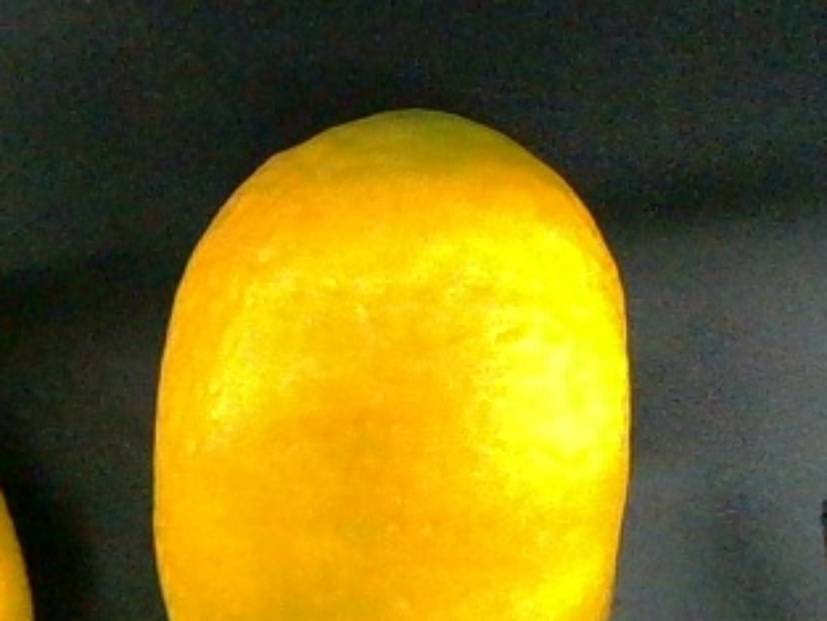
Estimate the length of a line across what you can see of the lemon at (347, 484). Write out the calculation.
True size ≈ 4.9 cm
Edge pixels: (157, 484), (627, 484)
Size in pixels = 627 - 157 = 470 px
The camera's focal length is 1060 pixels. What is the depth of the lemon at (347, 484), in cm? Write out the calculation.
Depth = focal length × true size / size in pixels = 1060 × 4.9 / 470 = 11.1 cm
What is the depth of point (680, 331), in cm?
14.4
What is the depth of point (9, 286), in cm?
16.1
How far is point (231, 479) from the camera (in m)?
0.106
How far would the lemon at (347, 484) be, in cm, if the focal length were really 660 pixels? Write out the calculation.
Depth = focal length × true size / size in pixels = 660 × 4.9 / 470 = 6.9 cm
